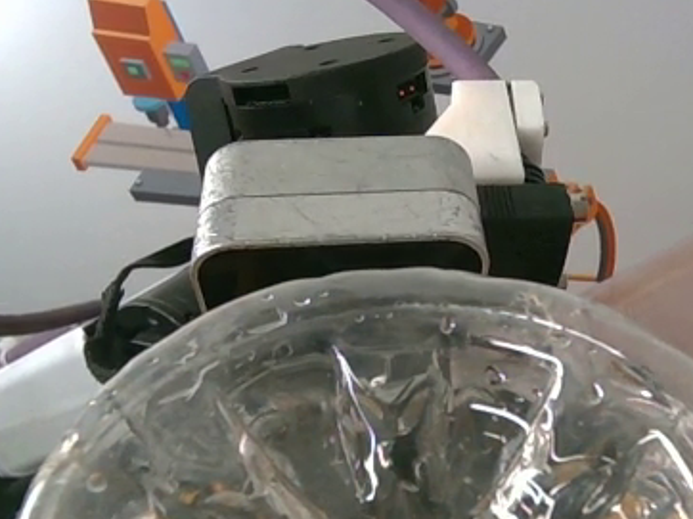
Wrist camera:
From the viewpoint of this photo, the point at [58, 225] is 72 cm away.
The camera's distance to the point at [383, 165] comes out to 11 cm.
The estimated depth of the point at [402, 54] from the camera is 19 cm.
The distance between the lens and the point at [41, 104] is 70 cm.
The depth of the point at [119, 22] is 69 cm.
Measured from the camera, the point at [242, 33] is 70 cm away.
In this image, the depth of the point at [640, 270] is roughly 56 cm.
